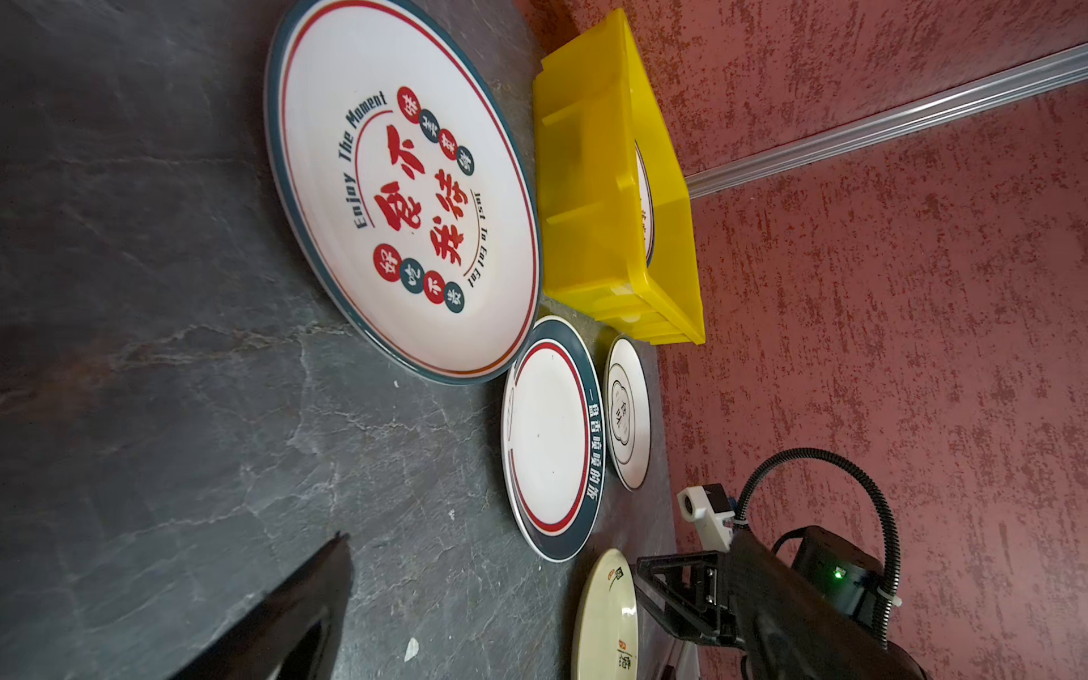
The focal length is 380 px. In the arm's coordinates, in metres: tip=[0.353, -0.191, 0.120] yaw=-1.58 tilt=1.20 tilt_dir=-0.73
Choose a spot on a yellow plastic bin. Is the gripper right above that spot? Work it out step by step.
Yellow plastic bin: pixel (595, 105)
Where the gripper would land: (284, 529)
Error right in the picture ≈ 0.160 m
Error up in the picture ≈ 0.305 m
Picture right, in the arm's axes = (cos(yaw), sin(yaw)) = (cos(-1.58), sin(-1.58)) = (-0.009, -1.000)
Picture up, in the arm's axes = (-sin(yaw), cos(yaw)) = (1.000, -0.009)
Move = error right * picture right + error up * picture up = 0.160 * (-0.009, -1.000) + 0.305 * (1.000, -0.009) = (0.304, -0.163) m
Target = tip + move = (0.353, -0.191) + (0.304, -0.163) = (0.657, -0.354) m
Length of the move = sqrt(0.304^2 + (-0.163)^2) = 0.345 m
Lined up (within 0.02 m)? 0.345 >= 0.02, so no
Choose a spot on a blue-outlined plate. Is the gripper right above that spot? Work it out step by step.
Blue-outlined plate: pixel (553, 423)
Where the gripper would land: (284, 529)
Error right in the picture ≈ 0.207 m
Error up in the picture ≈ 0.057 m
Picture right, in the arm's axes = (cos(yaw), sin(yaw)) = (cos(-1.58), sin(-1.58)) = (-0.009, -1.000)
Picture up, in the arm's axes = (-sin(yaw), cos(yaw)) = (1.000, -0.009)
Move = error right * picture right + error up * picture up = 0.207 * (-0.009, -1.000) + 0.057 * (1.000, -0.009) = (0.055, -0.208) m
Target = tip + move = (0.353, -0.191) + (0.055, -0.208) = (0.408, -0.399) m
Length of the move = sqrt(0.055^2 + (-0.208)^2) = 0.215 m
Lined up (within 0.02 m)? 0.215 >= 0.02, so no
